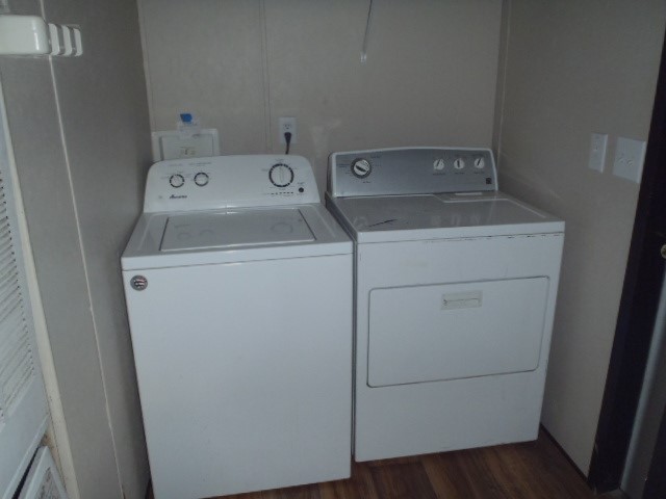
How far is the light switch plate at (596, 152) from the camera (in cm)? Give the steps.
Edge pixels: (600, 133), (595, 171)
True span ≈ 12.5 cm
Span in the image = √((600 − 595)² + (171 − 133)²) = 38 px
Focal length ≈ 540 px
Depth = focal length × true span / span in the image = 540 × 12.5 / 38 = 177.6 cm
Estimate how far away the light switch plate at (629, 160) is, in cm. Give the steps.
Edge pixels: (632, 139), (625, 179)
True span ≈ 12.5 cm
Span in the image = √((632 − 625)² + (179 − 139)²) = 41 px
Depth = focal length × true span / span in the image = 540 × 12.5 / 41 = 164.6 cm
